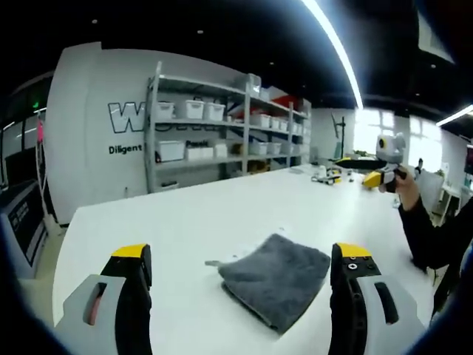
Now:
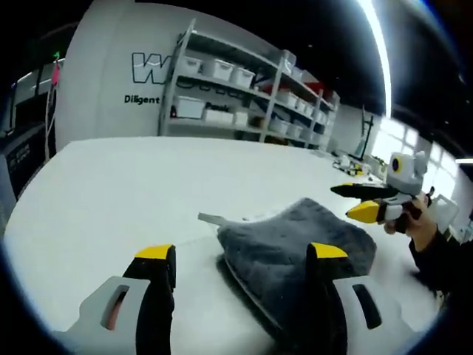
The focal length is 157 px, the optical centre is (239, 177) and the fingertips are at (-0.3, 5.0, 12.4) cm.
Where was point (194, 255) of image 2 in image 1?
[198, 289]
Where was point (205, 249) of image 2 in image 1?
[209, 283]
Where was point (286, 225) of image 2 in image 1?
[259, 256]
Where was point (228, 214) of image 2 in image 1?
[222, 255]
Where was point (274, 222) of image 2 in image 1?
[251, 256]
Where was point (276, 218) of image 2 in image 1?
[254, 253]
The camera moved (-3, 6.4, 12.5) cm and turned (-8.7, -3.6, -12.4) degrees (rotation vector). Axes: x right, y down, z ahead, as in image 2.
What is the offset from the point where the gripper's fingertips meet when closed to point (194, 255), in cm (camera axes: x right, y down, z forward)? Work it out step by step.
Same point in image 1: (198, 289)
Lens distortion: too large to triangulate
Depth by eye ≈ 16.9 cm
Right of the camera ≈ -5.5 cm
Down from the camera ≈ 9.6 cm
Offset = (right, down, depth) - fingertips = (-5.5, 9.6, 16.9) - (-0.3, 5.0, 12.4) = (-5.2, 4.6, 4.5) cm
Between the fingers? no
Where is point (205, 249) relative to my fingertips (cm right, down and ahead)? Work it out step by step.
Same point in image 1: (209, 283)
Lens distortion: too large to triangulate
Depth by eye ≈ 18.2 cm
Right of the camera ≈ -4.4 cm
Down from the camera ≈ 9.2 cm
Offset = (right, down, depth) - fingertips = (-4.4, 9.2, 18.2) - (-0.3, 5.0, 12.4) = (-4.1, 4.2, 5.8) cm
Between the fingers? no
